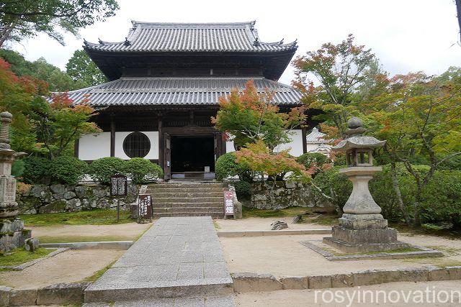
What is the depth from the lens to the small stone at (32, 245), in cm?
602.0
